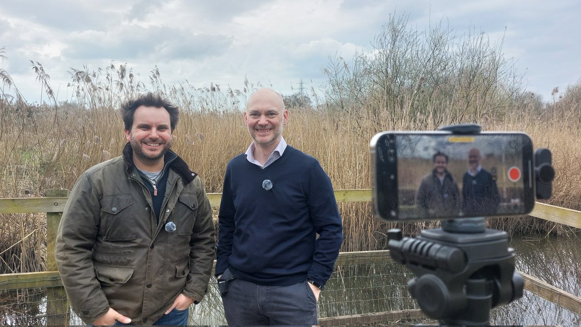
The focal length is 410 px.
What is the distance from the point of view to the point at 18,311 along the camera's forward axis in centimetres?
358

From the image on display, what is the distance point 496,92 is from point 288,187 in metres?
8.14

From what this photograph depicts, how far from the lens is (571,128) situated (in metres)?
8.27

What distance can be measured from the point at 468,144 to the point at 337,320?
2.72 m

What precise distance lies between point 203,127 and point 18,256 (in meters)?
2.79

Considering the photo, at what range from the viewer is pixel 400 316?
11.0ft

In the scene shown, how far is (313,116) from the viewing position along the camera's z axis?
6.50m

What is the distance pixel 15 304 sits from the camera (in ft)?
11.9

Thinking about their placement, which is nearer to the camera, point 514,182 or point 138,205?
point 514,182

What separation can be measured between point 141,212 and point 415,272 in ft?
4.66

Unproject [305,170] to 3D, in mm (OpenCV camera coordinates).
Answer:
(77, 33, 2055)

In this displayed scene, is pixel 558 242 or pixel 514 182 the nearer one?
pixel 514 182

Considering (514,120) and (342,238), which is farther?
(514,120)

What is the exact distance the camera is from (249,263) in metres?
1.98

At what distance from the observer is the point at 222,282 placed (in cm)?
210

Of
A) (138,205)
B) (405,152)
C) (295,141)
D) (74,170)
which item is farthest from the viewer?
(295,141)

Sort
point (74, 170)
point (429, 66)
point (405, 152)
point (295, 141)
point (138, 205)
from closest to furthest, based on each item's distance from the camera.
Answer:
1. point (405, 152)
2. point (138, 205)
3. point (74, 170)
4. point (295, 141)
5. point (429, 66)

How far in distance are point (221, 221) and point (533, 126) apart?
7.79 m

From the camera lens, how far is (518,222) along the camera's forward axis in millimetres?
6316

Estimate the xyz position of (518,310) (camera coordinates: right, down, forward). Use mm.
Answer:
(2118, 1366, 3791)

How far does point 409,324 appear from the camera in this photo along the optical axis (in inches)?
135

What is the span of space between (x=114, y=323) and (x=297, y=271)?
902 millimetres

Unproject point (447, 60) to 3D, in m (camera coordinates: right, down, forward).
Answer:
(3.39, -2.22, 8.80)
